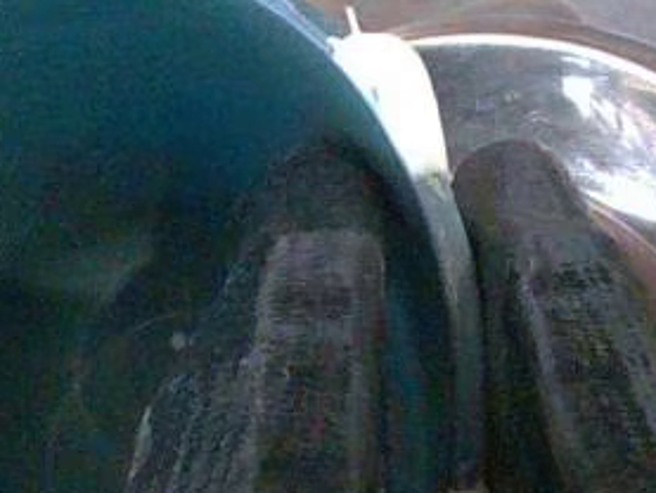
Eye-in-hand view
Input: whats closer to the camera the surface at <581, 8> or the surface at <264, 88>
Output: the surface at <264, 88>
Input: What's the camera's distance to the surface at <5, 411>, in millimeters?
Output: 122 millimetres
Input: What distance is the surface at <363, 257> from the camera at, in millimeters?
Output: 61 millimetres
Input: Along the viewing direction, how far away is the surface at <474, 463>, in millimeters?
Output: 66 millimetres
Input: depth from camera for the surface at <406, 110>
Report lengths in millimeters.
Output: 67 millimetres
